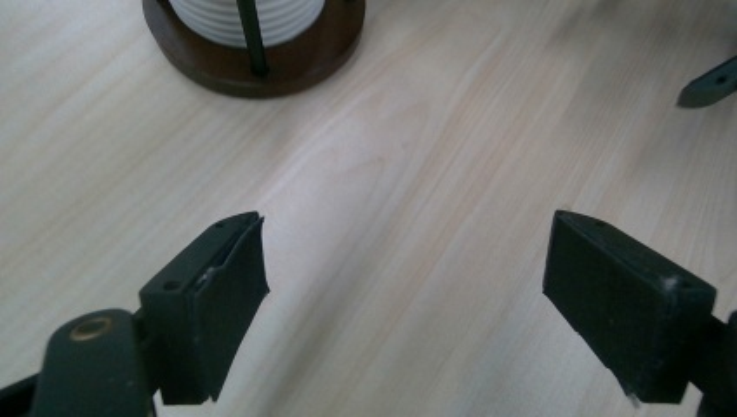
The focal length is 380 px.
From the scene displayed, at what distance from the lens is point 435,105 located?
0.632ft

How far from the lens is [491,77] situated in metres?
0.203

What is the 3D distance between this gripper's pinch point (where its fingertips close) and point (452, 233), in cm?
6.6

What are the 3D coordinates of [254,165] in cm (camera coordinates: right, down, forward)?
(-5.2, -1.9, 17.1)

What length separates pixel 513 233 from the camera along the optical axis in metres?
0.176

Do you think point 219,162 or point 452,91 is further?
point 452,91

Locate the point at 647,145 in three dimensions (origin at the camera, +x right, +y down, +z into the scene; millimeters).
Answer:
(150, -34, 202)

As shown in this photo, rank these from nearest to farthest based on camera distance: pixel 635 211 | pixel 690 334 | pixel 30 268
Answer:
pixel 690 334, pixel 30 268, pixel 635 211

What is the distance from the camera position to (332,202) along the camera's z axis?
0.170 meters

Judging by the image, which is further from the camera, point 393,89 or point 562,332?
point 393,89

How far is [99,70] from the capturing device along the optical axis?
0.176 m

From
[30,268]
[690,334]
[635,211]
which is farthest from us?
[635,211]

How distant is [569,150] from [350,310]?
0.453 feet

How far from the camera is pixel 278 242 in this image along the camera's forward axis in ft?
0.530

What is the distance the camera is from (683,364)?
0.066 metres

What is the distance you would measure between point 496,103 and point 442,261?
0.299ft

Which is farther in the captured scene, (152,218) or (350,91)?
(350,91)

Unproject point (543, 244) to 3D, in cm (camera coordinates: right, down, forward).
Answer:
(8.2, 1.7, 17.6)

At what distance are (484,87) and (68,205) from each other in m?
0.201

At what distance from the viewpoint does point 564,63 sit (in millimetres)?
212

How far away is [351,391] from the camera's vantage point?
0.147 metres

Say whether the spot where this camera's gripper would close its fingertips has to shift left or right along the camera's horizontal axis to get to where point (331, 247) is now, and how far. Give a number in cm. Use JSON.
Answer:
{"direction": "left", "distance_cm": 2.6}

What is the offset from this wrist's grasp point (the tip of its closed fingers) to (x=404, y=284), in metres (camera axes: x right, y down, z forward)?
(0.005, 0.025, 0.049)

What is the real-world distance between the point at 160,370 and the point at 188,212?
0.106 metres

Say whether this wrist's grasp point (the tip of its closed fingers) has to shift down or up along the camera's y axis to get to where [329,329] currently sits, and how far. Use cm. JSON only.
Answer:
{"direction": "down", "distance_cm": 4.2}

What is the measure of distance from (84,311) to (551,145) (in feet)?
0.729

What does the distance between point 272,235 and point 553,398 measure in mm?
136
